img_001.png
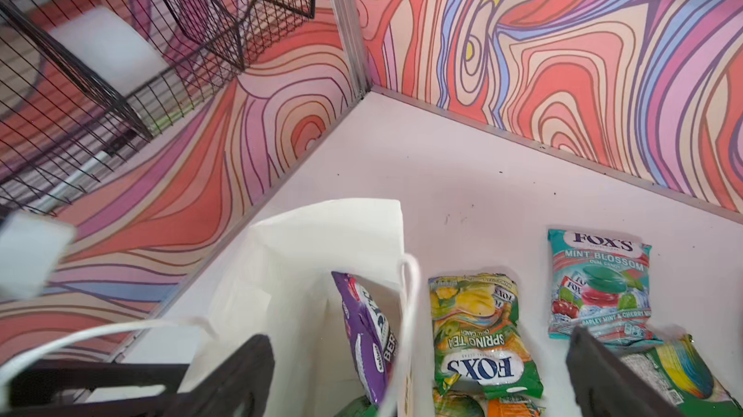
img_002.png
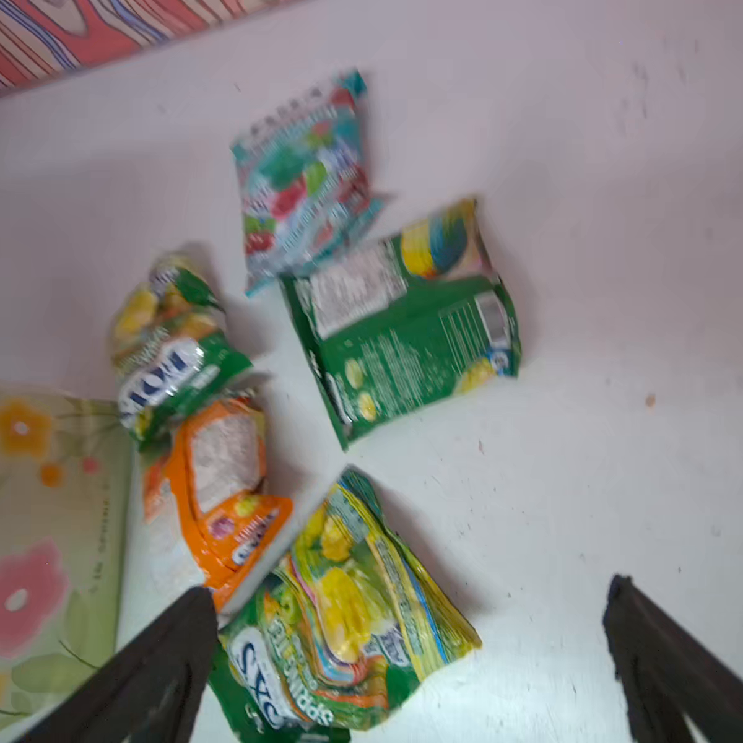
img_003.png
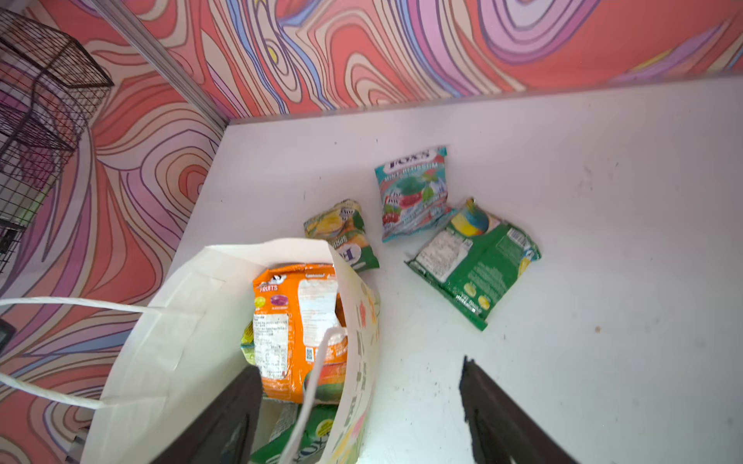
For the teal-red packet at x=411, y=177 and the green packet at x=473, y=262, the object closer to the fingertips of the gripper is the green packet.
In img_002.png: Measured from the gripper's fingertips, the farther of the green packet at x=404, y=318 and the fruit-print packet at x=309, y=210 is the fruit-print packet.
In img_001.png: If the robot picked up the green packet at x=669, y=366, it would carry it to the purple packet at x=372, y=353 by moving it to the left in the frame.
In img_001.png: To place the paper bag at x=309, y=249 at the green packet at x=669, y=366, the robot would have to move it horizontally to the right in the image.
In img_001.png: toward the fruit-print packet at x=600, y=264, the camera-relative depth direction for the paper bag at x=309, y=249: farther
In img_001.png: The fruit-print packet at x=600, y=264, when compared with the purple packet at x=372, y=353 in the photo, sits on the right.
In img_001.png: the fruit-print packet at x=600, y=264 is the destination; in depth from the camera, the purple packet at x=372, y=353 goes farther
